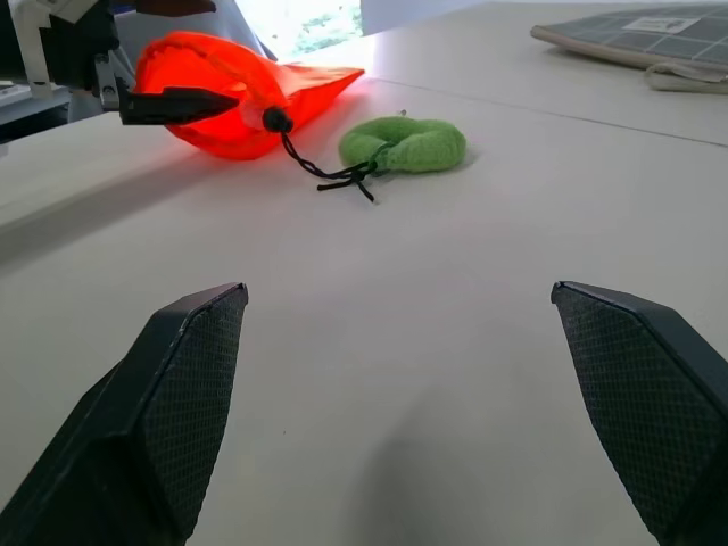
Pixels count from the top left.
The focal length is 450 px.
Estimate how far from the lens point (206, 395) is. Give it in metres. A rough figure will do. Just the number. 0.08
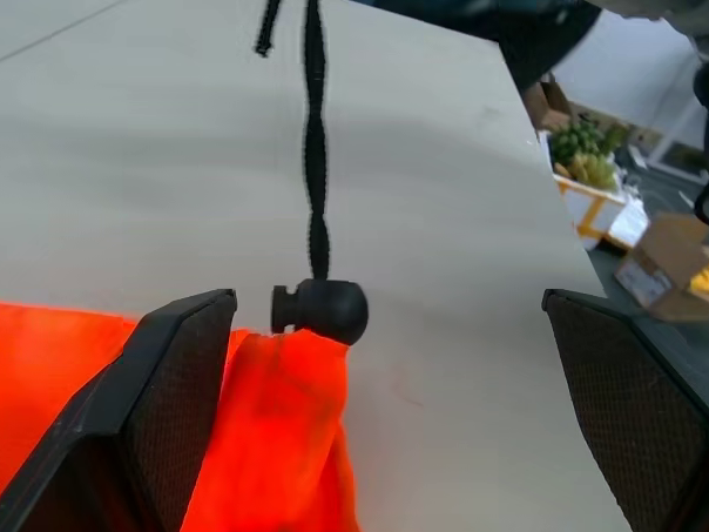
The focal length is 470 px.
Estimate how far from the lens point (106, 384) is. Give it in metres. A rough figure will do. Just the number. 0.06
